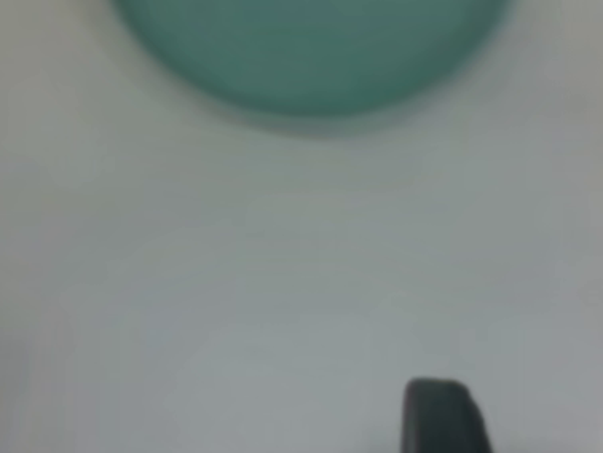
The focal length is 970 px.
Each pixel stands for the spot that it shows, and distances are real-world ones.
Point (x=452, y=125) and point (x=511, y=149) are 1 inch apart.
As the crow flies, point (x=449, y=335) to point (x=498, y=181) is 3 inches.
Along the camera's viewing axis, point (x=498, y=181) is 18 inches out.
